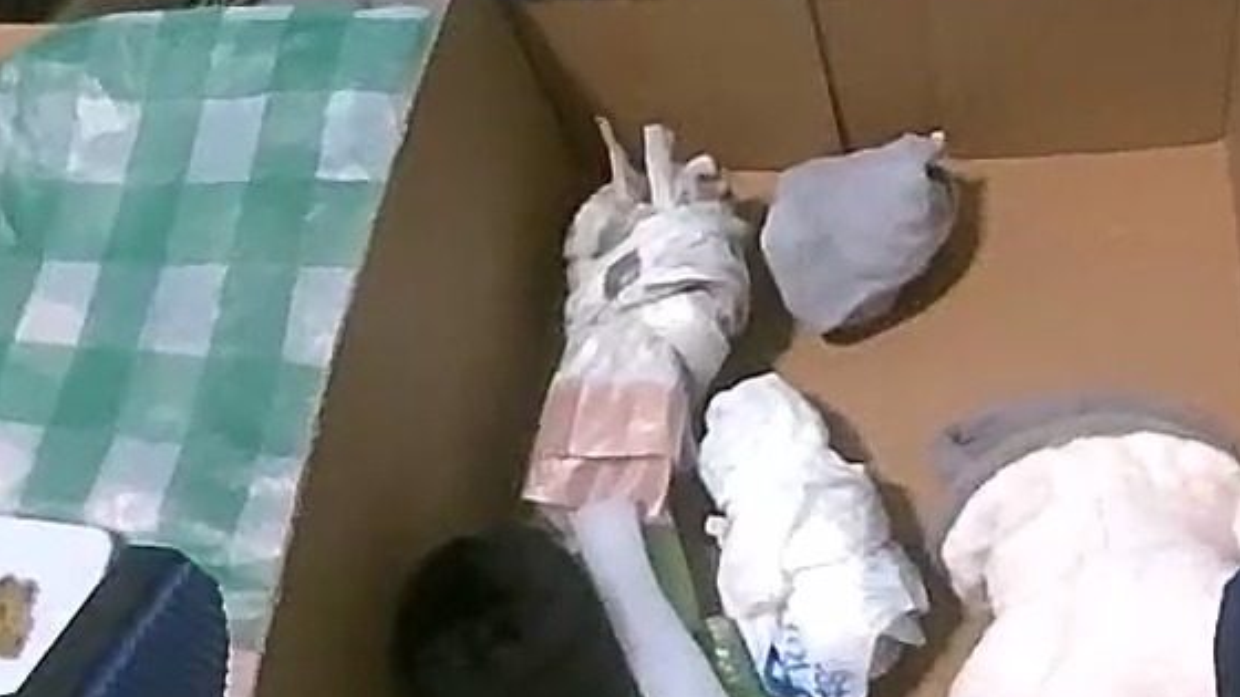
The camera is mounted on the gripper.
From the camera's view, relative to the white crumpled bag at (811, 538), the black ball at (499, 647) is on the left.
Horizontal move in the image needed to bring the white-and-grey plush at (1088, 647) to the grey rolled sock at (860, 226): left.
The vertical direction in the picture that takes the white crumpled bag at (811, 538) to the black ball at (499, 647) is down.
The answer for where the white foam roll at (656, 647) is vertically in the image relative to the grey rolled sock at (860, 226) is down.
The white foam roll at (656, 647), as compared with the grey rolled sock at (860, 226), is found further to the left in the image.
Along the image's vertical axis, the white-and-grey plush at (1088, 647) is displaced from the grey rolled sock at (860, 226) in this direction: down.
